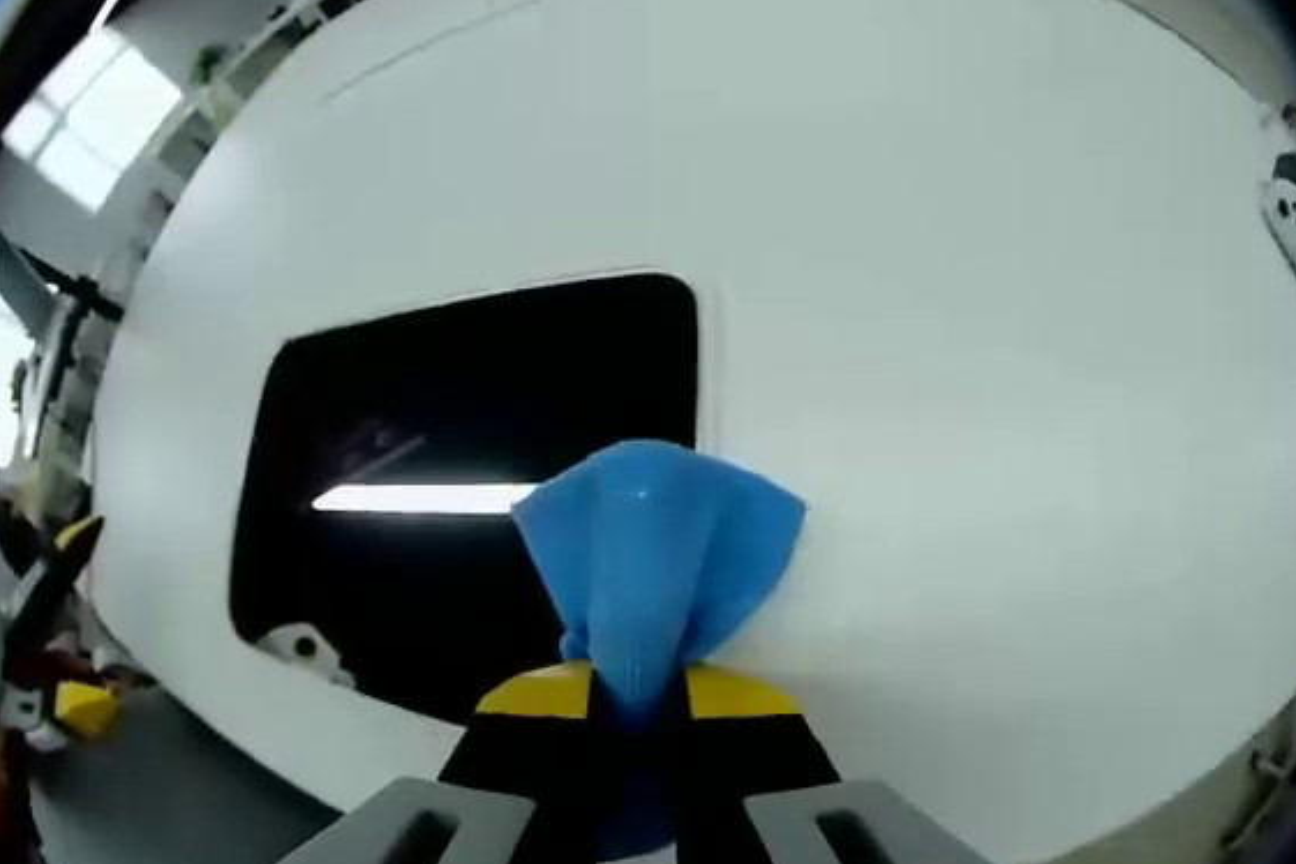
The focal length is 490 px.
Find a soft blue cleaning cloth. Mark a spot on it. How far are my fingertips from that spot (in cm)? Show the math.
Where the fingertips would meet: at (654, 646), depth ≈ 12.8 cm
Soft blue cleaning cloth: at (657, 541), depth ≈ 10.1 cm
Forward = object depth − fingertip depth = 10.1 − 12.8 = -2.7 cm
Right of the fingertips ≈ -0.2 cm
Down from the fingertips ≈ -3.6 cm
Straight-line distance = √(forward² + right² + down²) = √((-2.7)² + (-0.2)² + (-3.6)²) = 4.5 cm
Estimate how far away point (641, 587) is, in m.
0.098
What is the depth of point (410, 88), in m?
0.290
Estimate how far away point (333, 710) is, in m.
0.157
